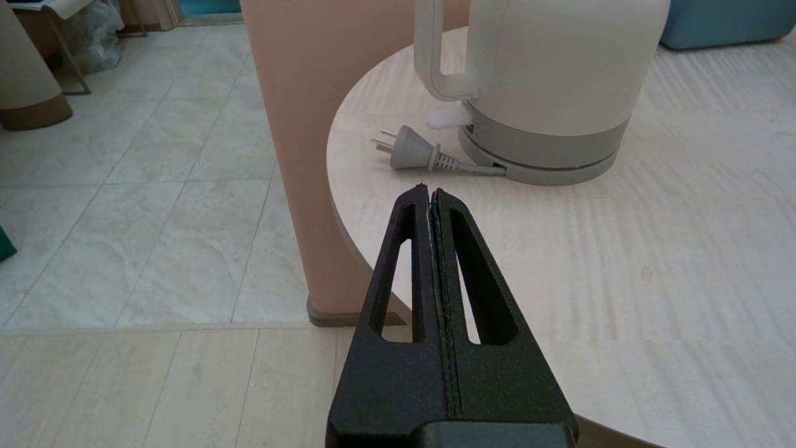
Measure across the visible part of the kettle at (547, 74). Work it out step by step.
Real size ≈ 17.0 cm
Opposite edges: (417, 74), (646, 74)
Size in pixels = 646 - 417 = 229 px
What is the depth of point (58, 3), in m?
1.853
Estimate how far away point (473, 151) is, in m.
0.409
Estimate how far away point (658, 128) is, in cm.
45.1
